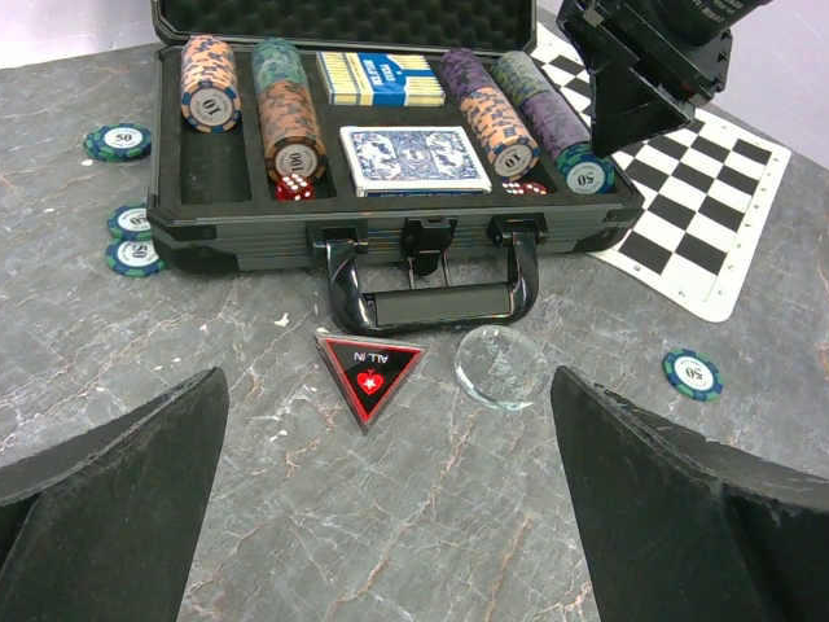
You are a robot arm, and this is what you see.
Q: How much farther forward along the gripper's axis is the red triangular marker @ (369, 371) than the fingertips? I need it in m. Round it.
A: That'd be 0.10 meters.
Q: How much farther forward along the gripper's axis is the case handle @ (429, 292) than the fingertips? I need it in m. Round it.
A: That'd be 0.15 meters.
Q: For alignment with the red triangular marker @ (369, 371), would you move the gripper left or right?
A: Left, that's it.
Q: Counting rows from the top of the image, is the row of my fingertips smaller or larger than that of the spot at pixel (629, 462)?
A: The row number is smaller for the fingertips.
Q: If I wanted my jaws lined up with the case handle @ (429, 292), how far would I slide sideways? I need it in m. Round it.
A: Something like 0.02 meters to the right.
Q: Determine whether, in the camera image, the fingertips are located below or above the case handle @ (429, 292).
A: The fingertips appear below the case handle @ (429, 292) in the camera image.
